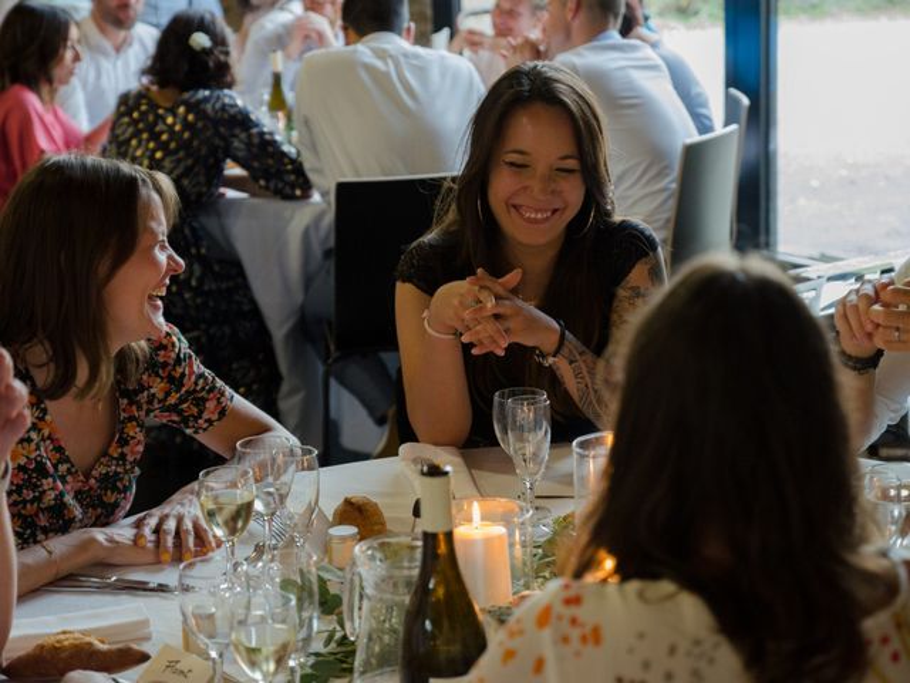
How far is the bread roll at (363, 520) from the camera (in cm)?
261.7
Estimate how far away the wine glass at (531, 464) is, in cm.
269.1
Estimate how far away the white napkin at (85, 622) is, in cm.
240.3
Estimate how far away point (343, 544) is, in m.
2.520
